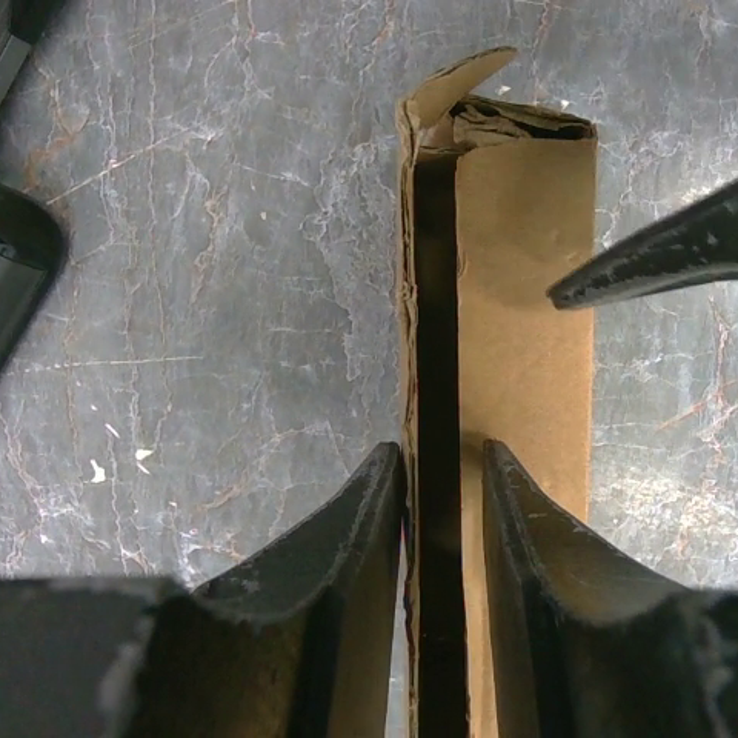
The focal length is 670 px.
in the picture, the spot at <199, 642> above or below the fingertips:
below
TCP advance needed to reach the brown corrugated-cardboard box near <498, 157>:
4.0 cm
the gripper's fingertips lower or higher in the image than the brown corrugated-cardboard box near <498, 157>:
lower
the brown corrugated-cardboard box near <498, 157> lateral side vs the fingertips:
right
